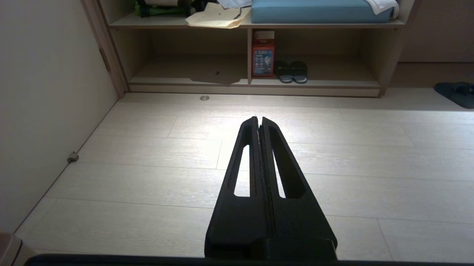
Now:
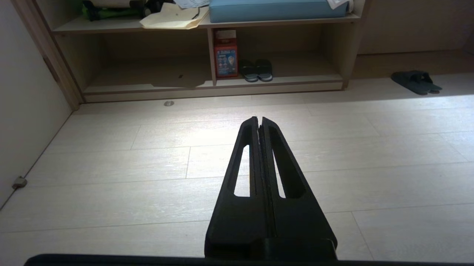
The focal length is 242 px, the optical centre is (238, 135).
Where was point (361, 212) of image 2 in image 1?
[387, 220]
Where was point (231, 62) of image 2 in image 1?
[267, 63]
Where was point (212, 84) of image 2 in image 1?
[246, 82]
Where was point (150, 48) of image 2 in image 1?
[191, 45]
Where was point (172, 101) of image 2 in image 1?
[208, 96]
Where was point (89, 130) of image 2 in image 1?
[131, 116]
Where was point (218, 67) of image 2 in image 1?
[254, 66]
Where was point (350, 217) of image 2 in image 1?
[375, 223]
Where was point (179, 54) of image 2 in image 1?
[217, 52]
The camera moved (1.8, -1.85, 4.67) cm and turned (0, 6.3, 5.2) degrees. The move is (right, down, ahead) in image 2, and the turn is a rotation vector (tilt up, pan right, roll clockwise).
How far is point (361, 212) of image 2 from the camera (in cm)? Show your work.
In image 1: (387, 220)
Lens distortion: small
Corrected for the turn = (387, 220) rotated by (0, -6.3, -5.2) degrees = (359, 203)
Disparity in y = 203 - 212 = -9 px, too small to triangulate
Depth: about 85.0 cm
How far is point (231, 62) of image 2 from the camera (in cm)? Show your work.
In image 1: (267, 63)
Lens distortion: small
Corrected for the turn = (267, 63) rotated by (0, -6.3, -5.2) degrees = (234, 62)
Disparity in x = 234 - 231 = 3 px, too small to triangulate
Depth: about 146.1 cm
